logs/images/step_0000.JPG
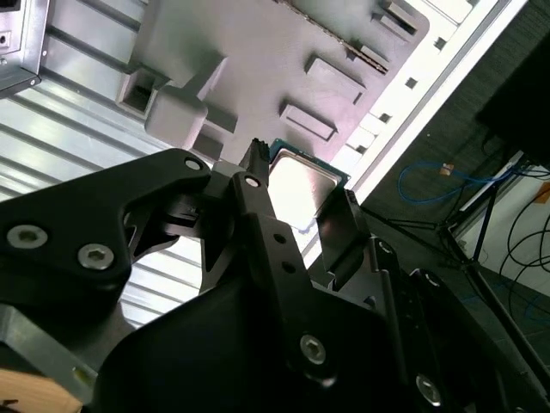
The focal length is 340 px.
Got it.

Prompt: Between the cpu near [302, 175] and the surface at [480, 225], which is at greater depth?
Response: The surface at [480, 225].

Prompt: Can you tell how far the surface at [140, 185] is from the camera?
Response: 0.090 metres.

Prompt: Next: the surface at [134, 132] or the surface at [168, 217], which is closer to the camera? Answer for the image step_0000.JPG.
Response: The surface at [168, 217].

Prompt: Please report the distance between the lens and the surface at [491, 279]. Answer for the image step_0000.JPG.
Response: 1.494 metres.

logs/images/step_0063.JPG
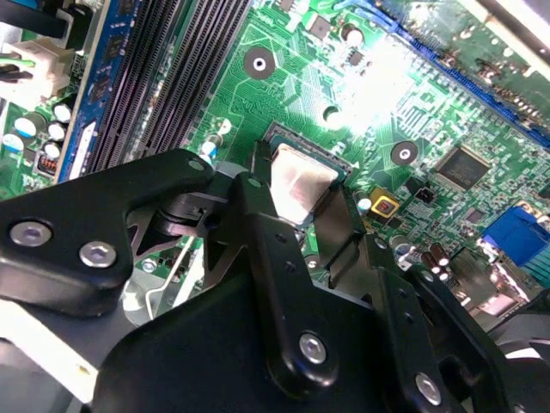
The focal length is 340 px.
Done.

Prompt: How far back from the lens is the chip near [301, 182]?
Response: 0.153 metres.

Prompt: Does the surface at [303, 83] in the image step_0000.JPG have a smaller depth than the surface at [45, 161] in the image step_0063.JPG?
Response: No.

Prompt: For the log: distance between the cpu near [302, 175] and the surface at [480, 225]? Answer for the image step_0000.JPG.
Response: 1.382 metres.

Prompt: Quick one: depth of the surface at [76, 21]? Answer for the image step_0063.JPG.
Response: 0.105 metres.

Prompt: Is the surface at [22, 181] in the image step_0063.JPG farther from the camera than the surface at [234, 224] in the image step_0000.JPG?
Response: Yes.

